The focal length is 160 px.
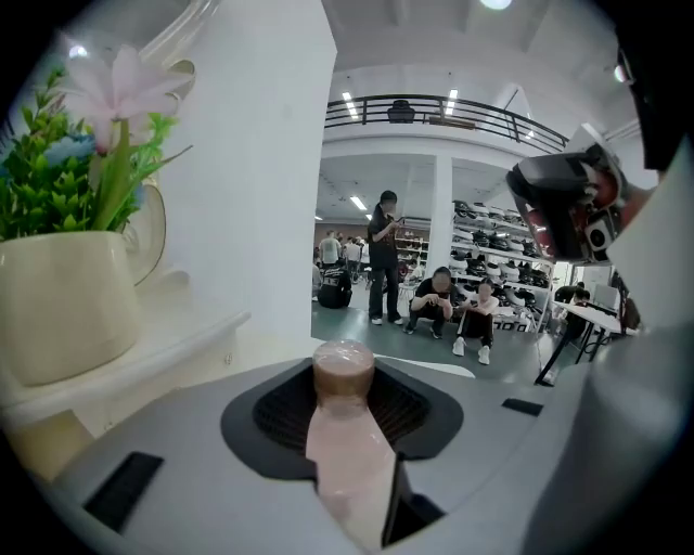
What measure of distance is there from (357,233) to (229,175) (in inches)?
176.12

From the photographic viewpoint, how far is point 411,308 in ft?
5.41

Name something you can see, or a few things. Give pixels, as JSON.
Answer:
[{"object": "small container", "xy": [344, 369]}, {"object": "pale flower pot", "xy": [63, 306]}]

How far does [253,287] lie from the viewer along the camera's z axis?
0.34 m

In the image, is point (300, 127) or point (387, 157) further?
point (387, 157)

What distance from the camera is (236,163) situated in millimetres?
236

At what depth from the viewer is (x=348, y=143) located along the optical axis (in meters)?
2.12

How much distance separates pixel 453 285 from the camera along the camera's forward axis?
4.874 feet

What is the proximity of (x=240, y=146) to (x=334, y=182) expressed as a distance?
12.580 feet

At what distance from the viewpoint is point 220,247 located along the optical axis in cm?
24.5

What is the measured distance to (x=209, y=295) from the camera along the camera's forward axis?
0.23m

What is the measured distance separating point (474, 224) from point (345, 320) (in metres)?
2.30

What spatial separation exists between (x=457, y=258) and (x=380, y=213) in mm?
1327

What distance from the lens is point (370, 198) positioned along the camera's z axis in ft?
13.45

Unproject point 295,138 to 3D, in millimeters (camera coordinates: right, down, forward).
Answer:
(-146, -407, 381)

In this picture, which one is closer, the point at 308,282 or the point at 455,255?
the point at 308,282

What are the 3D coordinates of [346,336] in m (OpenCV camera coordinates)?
(0.009, 0.634, 1.683)

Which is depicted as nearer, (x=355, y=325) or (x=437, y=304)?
(x=437, y=304)
